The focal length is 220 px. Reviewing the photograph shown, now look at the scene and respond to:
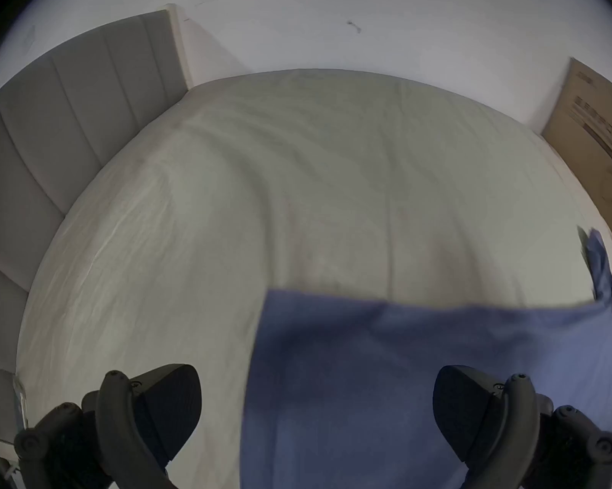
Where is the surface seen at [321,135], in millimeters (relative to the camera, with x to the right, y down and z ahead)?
(19, -151, 276)

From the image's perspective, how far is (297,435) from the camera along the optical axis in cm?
9.6

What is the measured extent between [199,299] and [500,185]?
0.394 meters

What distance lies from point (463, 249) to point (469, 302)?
0.053 metres

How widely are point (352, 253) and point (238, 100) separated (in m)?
0.445

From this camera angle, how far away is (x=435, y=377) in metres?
0.108

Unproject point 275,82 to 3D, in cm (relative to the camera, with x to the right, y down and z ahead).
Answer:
(-8.4, -42.9, 47.1)

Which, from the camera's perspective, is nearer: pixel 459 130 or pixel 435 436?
pixel 435 436

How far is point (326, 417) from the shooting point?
4.03 inches

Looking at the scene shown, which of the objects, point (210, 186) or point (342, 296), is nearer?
point (342, 296)

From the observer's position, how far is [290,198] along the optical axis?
0.672 feet

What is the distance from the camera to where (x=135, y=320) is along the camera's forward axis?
141mm

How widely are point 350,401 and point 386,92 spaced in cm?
58.2

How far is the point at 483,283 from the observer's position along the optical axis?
14.5 centimetres

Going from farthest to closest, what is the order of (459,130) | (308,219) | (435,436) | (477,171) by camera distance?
1. (459,130)
2. (477,171)
3. (308,219)
4. (435,436)

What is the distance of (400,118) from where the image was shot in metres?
0.322

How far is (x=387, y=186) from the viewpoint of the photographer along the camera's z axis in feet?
0.694

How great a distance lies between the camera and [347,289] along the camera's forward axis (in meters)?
0.151

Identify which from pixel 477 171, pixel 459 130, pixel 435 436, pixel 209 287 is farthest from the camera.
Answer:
pixel 459 130

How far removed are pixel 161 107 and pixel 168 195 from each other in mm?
535

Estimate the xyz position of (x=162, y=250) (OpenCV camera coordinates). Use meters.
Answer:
(-0.138, 0.003, 0.180)

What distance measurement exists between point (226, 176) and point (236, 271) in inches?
5.00

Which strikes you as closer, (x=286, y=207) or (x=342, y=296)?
(x=342, y=296)
